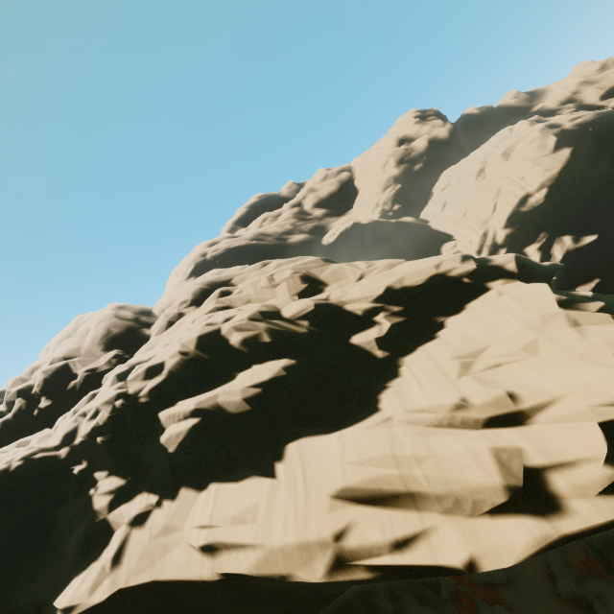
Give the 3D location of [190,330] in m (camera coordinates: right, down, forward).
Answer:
(-5.70, 1.15, 15.00)

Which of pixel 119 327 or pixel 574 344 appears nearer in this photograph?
pixel 574 344

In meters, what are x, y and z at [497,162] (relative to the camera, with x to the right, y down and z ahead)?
(32.20, -24.41, 51.91)

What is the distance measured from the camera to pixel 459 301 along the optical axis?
12500mm

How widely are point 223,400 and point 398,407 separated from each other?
19.8 ft

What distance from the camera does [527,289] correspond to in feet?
35.9

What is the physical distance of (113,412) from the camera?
12.8 metres

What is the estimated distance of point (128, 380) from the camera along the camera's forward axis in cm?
1370

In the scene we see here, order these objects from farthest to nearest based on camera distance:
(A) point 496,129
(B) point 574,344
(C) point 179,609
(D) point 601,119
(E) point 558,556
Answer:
(A) point 496,129 → (D) point 601,119 → (E) point 558,556 → (C) point 179,609 → (B) point 574,344

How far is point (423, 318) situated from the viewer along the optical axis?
12547 mm

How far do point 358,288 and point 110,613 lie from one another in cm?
1420

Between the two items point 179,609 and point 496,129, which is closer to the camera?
point 179,609

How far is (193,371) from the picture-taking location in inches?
501

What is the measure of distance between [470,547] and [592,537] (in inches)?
618

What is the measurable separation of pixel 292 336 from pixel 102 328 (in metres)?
16.7

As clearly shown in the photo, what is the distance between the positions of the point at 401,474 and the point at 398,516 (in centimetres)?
84

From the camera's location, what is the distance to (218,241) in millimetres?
72250

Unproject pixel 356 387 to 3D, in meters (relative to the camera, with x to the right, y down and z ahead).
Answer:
(1.72, 2.79, 10.69)

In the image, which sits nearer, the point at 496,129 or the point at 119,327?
the point at 119,327

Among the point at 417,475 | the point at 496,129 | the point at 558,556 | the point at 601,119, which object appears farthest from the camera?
the point at 496,129

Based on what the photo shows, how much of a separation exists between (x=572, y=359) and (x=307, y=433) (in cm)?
764

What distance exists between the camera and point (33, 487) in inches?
496

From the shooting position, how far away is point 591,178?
46.9 m
